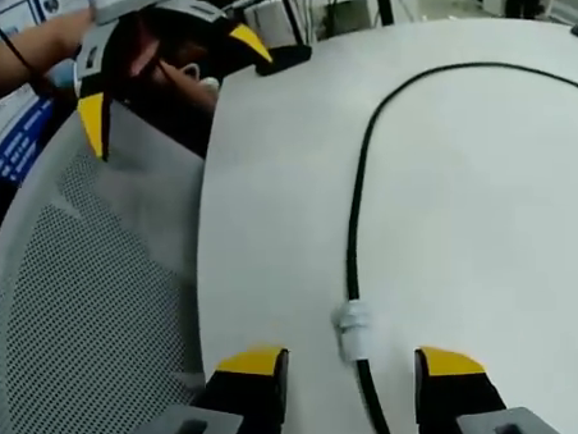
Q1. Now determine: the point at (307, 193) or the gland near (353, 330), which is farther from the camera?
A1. The point at (307, 193).

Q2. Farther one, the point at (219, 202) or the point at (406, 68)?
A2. The point at (406, 68).

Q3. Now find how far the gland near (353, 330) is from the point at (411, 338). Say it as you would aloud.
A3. Three centimetres.

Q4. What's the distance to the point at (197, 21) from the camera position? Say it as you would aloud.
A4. Eighteen centimetres.

